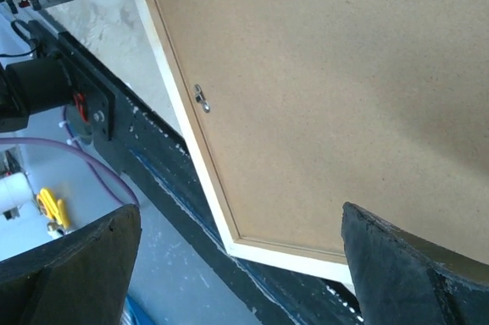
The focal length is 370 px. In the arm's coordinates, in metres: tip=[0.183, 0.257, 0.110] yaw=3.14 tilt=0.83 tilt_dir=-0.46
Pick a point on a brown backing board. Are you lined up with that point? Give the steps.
Brown backing board: at (388, 58)
Going straight down, the gripper lands at: (352, 141)
Offset right in the picture ~ 0.012 m
Offset up in the picture ~ 0.049 m
Picture right, in the arm's axes = (cos(yaw), sin(yaw)) = (cos(3.14), sin(3.14)) = (-1.000, 0.002)
Picture up, in the arm's axes = (-sin(yaw), cos(yaw)) = (-0.002, -1.000)
Move = offset right * picture right + offset up * picture up = 0.012 * (-1.000, 0.002) + 0.049 * (-0.002, -1.000) = (-0.012, -0.049) m
Target = tip + move = (0.183, 0.257) + (-0.012, -0.049) = (0.171, 0.208) m
Distance to move = sqrt((-0.012)**2 + (-0.049)**2) = 0.050 m
Lined up (within 0.02 m)? 0.050 >= 0.02, so no
